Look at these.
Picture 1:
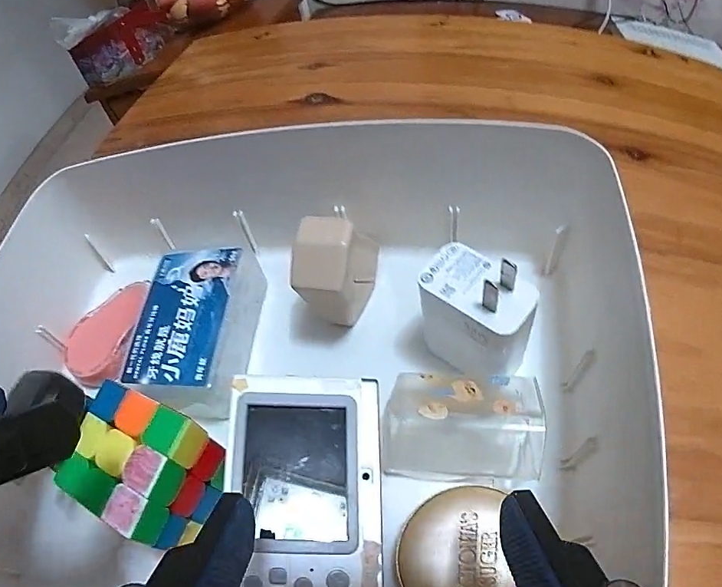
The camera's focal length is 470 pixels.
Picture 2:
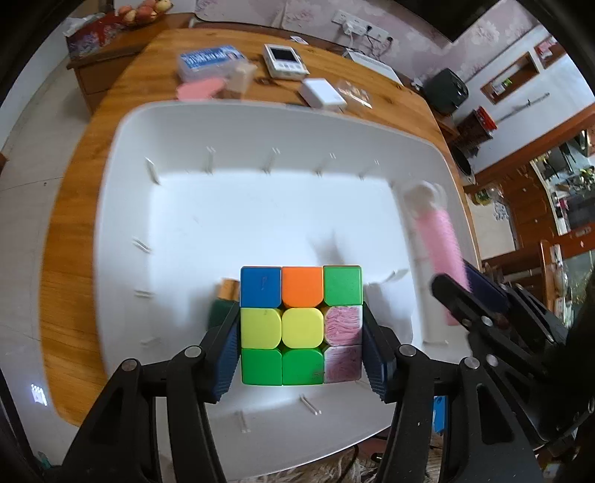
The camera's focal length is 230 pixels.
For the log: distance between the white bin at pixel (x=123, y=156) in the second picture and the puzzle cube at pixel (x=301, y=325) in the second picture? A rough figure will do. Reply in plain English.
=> Best guess: 142 mm.
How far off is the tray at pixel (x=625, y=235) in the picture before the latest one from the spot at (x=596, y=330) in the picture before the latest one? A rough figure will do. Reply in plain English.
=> Roughly 46 mm.
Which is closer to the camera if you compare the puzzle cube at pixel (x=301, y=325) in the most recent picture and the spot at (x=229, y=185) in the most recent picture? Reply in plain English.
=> the puzzle cube at pixel (x=301, y=325) in the most recent picture
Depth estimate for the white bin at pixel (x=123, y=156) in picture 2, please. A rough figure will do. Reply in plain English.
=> Depth: 101 mm.
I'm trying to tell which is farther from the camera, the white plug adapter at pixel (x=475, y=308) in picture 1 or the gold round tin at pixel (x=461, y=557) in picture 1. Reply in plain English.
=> That's the white plug adapter.
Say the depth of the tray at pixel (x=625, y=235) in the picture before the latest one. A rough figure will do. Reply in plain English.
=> Looks like 152 mm.
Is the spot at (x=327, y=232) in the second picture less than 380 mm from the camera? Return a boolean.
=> True
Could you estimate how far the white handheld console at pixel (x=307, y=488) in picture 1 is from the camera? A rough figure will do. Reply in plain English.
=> Depth: 147 mm.
